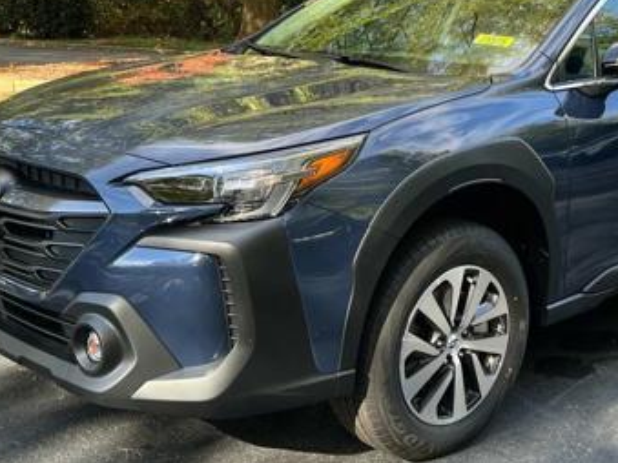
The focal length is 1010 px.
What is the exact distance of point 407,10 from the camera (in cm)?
419

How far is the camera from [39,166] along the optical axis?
3093 millimetres

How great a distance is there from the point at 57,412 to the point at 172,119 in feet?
4.30

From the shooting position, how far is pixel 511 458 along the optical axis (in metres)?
3.50

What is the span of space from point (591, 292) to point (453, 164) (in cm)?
101

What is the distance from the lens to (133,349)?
290 cm

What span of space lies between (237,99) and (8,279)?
2.98ft

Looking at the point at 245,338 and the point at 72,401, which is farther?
the point at 72,401

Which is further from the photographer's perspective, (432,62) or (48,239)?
(432,62)

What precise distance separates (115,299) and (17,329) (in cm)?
53

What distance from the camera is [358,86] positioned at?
3467mm

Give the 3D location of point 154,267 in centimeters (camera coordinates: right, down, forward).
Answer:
(-42, 9, 285)

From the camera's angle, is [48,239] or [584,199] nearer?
[48,239]

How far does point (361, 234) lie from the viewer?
118 inches

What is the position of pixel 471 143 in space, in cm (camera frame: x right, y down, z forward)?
(53, -29, 324)

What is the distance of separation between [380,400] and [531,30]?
4.95ft

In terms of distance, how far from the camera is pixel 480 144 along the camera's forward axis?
3.26 metres

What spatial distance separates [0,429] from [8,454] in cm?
21

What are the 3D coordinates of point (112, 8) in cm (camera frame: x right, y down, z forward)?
(-482, -550, 2513)

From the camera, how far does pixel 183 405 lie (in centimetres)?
291

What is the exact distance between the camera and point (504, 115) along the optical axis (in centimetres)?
336
